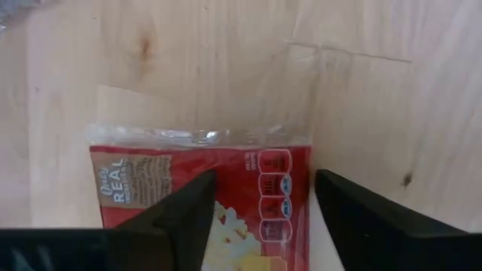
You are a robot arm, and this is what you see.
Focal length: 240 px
Let me know the depth of the popcorn bag at 147,161. (Unit: millimetres) 103
How far above or below the gripper's pointing line does the popcorn bag at 147,161 sit in the in-hand camera in millimetres? 10 up
Which way is the popcorn bag at 147,161 from the fingertips, left or right, and how far in millimetres? 50 left
